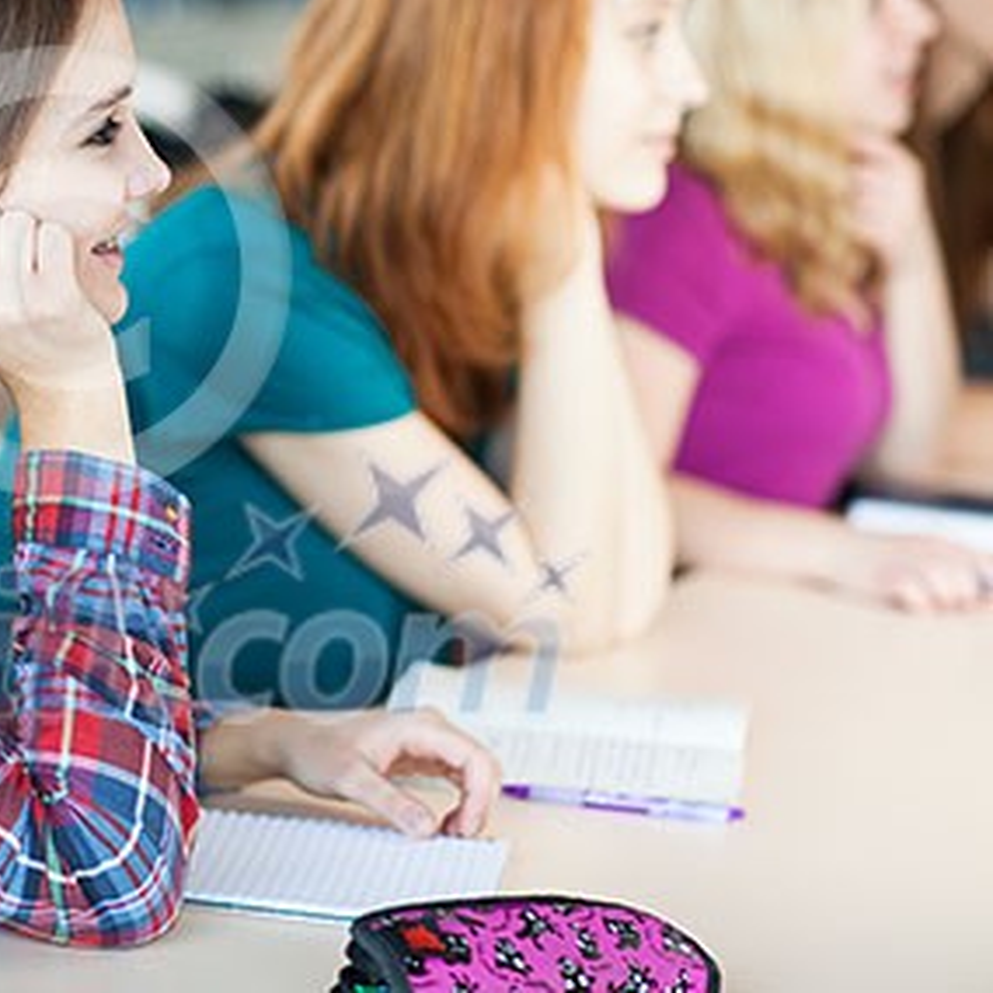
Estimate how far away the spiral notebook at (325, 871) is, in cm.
223.5
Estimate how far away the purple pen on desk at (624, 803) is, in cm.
235.1
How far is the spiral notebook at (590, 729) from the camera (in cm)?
246.6
